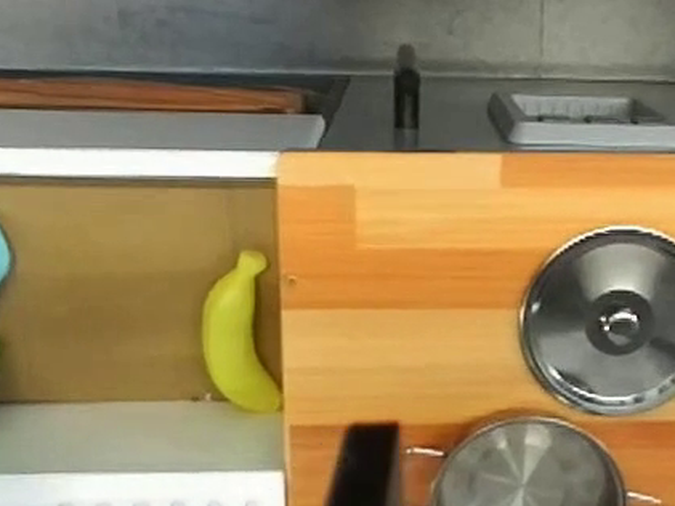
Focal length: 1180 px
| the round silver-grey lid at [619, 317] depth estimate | 22.3 inches |
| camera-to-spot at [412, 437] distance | 23.2 inches |
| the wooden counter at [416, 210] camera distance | 22.3 inches |
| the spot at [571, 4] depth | 43.9 inches |
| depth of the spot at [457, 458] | 23.2 inches |
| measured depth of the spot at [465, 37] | 44.5 inches |
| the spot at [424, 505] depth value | 23.5 inches |
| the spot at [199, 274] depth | 26.6 inches |
